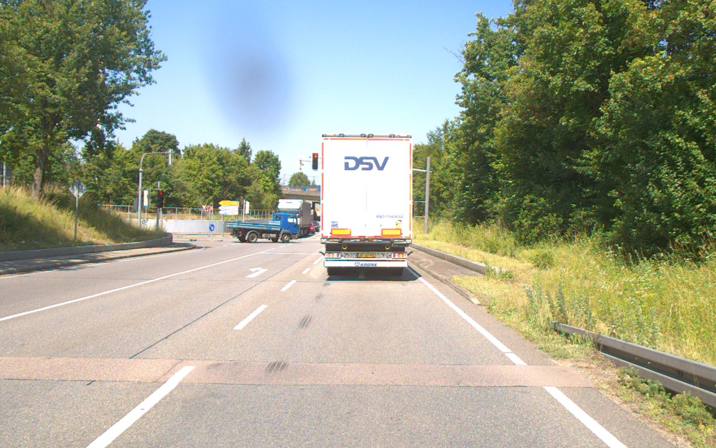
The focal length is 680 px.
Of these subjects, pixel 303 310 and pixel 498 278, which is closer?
pixel 303 310

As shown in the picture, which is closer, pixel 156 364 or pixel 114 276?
pixel 156 364

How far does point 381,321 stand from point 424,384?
4.38 meters

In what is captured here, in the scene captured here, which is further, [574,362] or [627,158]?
[627,158]

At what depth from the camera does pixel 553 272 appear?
17.6m

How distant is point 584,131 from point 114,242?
23.4 m

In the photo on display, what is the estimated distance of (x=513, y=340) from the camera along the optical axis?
9.08m

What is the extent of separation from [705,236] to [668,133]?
234 centimetres

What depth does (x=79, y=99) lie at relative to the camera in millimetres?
30840

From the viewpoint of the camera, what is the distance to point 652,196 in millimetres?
15481

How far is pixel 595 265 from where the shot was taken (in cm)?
1649

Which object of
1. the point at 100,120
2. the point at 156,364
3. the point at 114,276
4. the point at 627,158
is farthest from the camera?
the point at 100,120

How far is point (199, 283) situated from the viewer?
17.7 meters

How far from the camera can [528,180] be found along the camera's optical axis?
2841 centimetres

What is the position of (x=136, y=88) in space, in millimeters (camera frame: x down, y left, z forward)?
(-6504, 11147, 34619)

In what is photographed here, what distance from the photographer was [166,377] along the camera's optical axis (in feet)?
22.0

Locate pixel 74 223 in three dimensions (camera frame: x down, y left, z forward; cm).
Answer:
(-4, 1451, 3526)

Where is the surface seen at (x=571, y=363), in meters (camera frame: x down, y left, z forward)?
(1.51, -2.42, 7.65)

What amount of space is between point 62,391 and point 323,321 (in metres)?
5.07

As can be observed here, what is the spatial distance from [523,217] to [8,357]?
19.9m

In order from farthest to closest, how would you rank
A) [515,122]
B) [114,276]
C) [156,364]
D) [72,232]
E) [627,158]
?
[72,232]
[515,122]
[114,276]
[627,158]
[156,364]

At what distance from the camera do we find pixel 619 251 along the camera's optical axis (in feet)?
54.1

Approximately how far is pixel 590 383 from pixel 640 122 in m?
11.3
